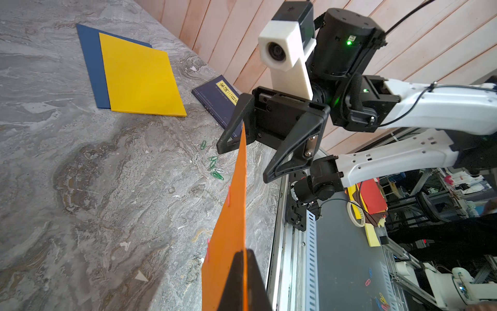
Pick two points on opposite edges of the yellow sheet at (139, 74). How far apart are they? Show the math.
Real span ≈ 15.3 cm
Opposite edges: (106, 80), (171, 70)
Span in the image = √((171 - 106)² + (80 - 70)²) = 66 px
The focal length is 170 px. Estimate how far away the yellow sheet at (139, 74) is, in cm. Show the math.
Distance from the camera = focal length × real span / span in the image = 170 × 15.3 / 66 = 39.4 cm
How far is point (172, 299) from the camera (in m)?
0.256
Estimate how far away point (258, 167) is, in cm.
48.7
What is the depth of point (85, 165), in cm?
27.2
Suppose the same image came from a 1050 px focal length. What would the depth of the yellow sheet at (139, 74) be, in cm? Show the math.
Distance from the camera = focal length × real span / span in the image = 1050 × 15.3 / 66 = 243.4 cm
